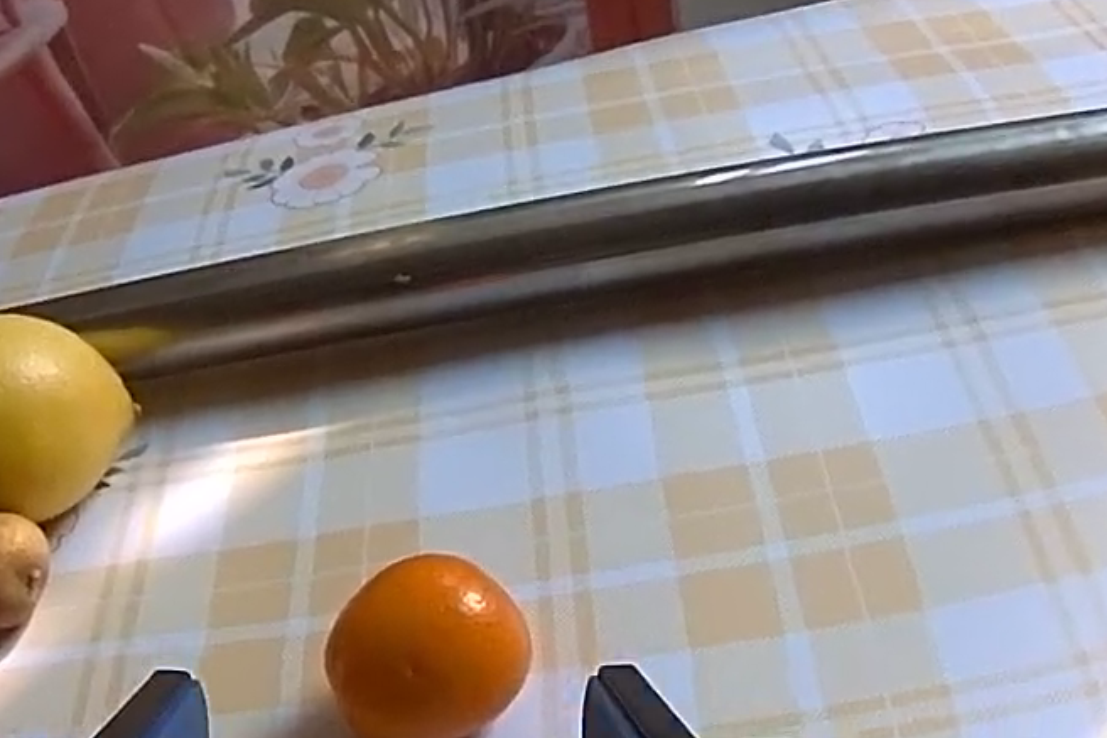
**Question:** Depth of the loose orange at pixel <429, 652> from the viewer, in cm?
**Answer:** approximately 22.6 cm

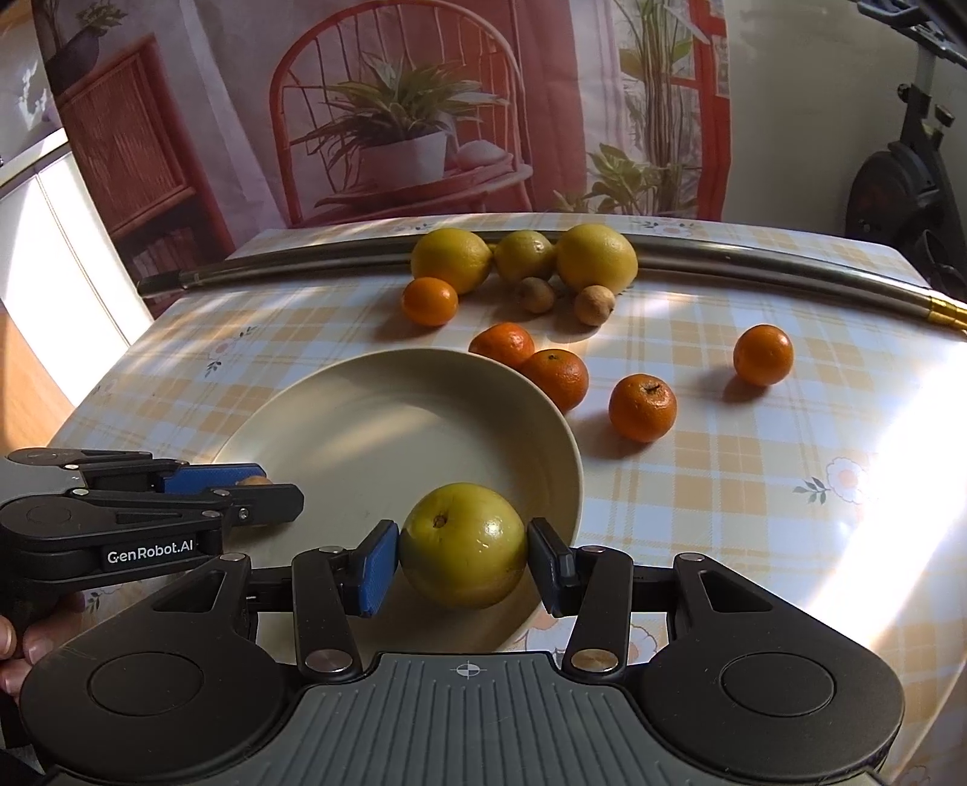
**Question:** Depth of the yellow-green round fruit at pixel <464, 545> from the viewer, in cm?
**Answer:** approximately 12.2 cm

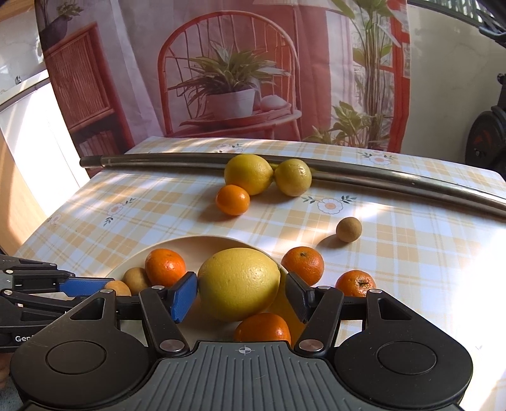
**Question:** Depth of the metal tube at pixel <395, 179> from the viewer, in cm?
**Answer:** approximately 25.7 cm

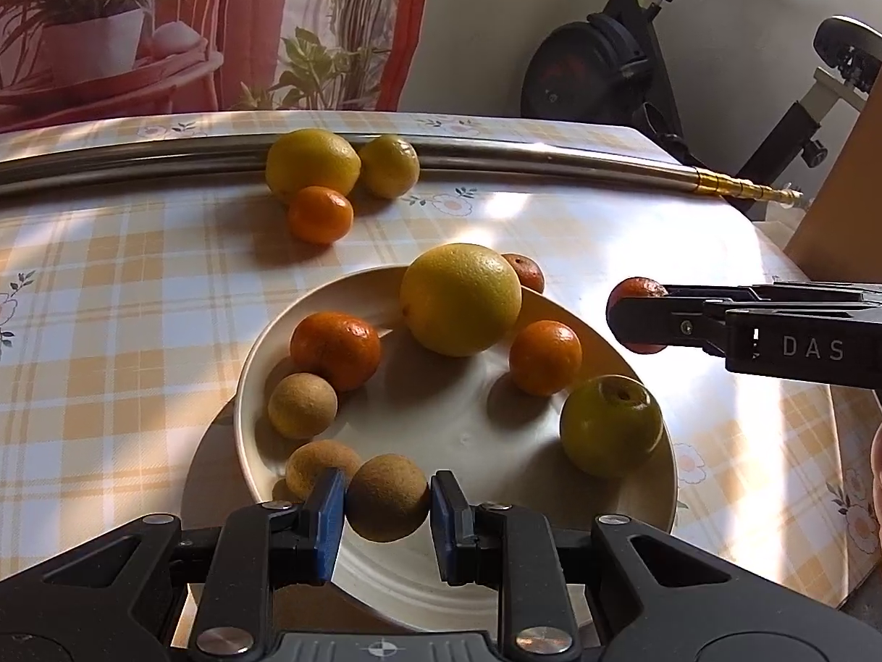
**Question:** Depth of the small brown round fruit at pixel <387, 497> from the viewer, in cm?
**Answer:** approximately 13.8 cm

